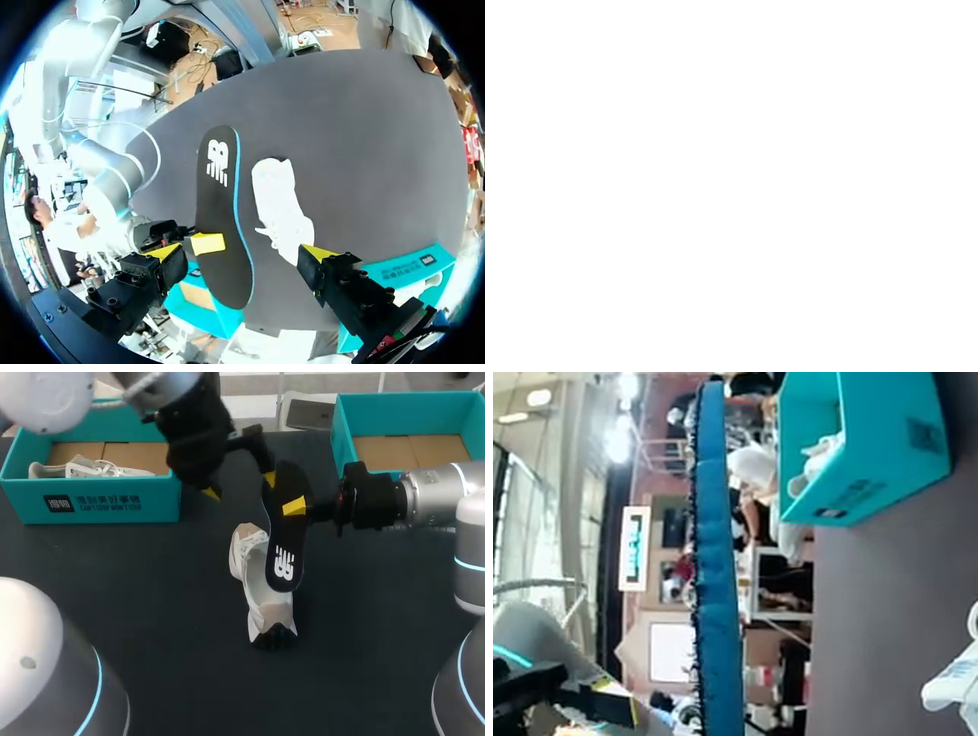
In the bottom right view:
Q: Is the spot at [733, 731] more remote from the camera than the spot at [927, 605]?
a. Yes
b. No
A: b
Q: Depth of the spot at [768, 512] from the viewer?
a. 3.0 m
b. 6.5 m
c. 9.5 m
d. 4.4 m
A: a
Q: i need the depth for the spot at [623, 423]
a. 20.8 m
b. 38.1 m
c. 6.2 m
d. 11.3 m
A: c
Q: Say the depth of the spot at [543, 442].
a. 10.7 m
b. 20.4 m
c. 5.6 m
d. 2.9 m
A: c
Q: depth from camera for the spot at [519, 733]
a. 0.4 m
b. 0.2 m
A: b
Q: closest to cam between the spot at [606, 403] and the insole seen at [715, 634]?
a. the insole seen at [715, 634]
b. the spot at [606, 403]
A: a
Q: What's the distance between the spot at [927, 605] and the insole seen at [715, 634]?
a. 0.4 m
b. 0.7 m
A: a
